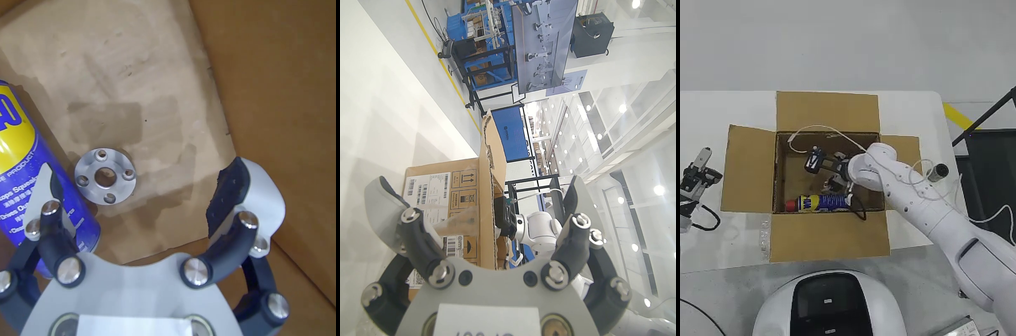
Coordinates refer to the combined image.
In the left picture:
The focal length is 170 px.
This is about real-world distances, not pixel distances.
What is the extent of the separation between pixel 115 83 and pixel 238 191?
0.12 metres

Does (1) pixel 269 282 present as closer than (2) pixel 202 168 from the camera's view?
Yes

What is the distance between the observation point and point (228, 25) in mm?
100

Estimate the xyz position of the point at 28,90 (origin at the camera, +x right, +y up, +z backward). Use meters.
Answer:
(-0.123, 0.068, -0.123)

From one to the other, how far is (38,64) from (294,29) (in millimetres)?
172

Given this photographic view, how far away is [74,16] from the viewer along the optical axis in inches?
4.33

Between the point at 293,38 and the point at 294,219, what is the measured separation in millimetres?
120

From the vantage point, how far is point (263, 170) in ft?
0.31

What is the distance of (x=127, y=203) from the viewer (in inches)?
7.13

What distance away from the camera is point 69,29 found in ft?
0.37

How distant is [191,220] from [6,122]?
19.5 cm

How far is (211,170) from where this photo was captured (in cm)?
18.2

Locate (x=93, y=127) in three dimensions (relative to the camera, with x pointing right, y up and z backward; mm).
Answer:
(-70, 37, -145)

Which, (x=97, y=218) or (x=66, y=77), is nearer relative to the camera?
(x=66, y=77)

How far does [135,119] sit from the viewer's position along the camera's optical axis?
0.489 feet

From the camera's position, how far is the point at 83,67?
0.411 ft

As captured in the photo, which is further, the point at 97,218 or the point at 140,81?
the point at 97,218
